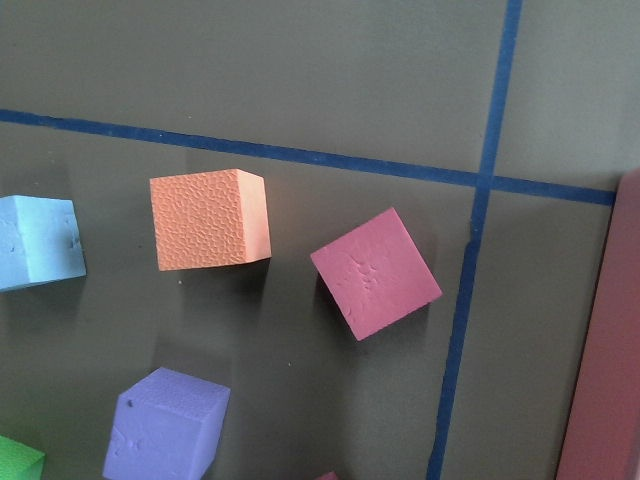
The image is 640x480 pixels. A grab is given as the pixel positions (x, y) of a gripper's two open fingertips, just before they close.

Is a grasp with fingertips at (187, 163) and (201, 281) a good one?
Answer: Yes

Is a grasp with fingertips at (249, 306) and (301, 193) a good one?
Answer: No

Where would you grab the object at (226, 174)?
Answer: [[208, 168], [221, 272]]

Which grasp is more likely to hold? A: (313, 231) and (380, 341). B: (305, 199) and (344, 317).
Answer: A

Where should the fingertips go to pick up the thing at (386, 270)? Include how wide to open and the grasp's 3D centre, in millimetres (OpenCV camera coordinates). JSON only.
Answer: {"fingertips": [[324, 298], [430, 240]], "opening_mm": 82, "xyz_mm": [38, 21, 314]}

